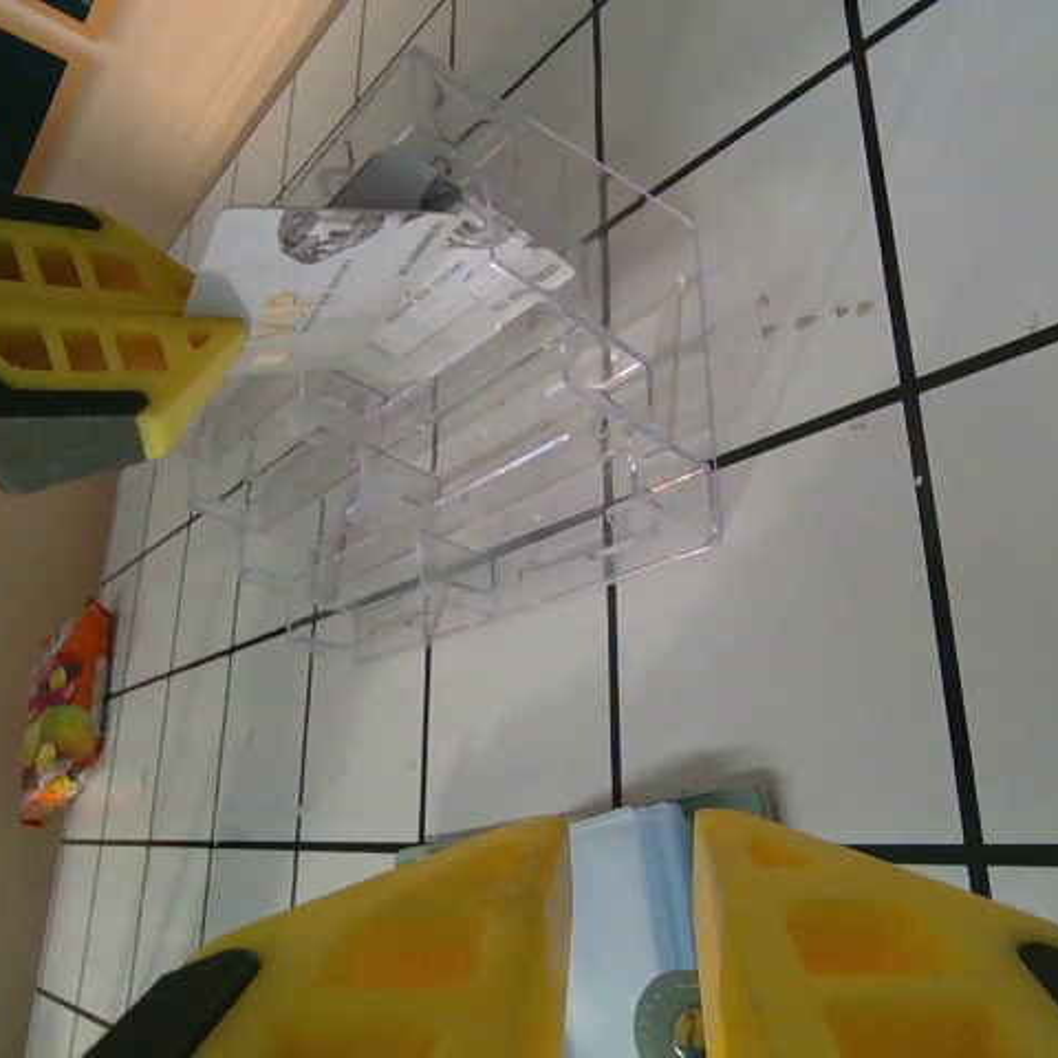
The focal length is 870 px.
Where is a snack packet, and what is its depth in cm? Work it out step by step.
Location: (65, 728)
Endpoints: (57, 809), (72, 620)
Apparent span = √((72 − 57)² + (809 − 620)²) = 190 px
Actual span ≈ 13.4 cm
Depth = focal length × actual span ÷ apparent span = 870 × 13.4 ÷ 190 = 61.4 cm
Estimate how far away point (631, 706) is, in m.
0.24
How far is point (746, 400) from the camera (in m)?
0.23
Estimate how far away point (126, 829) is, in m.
0.54
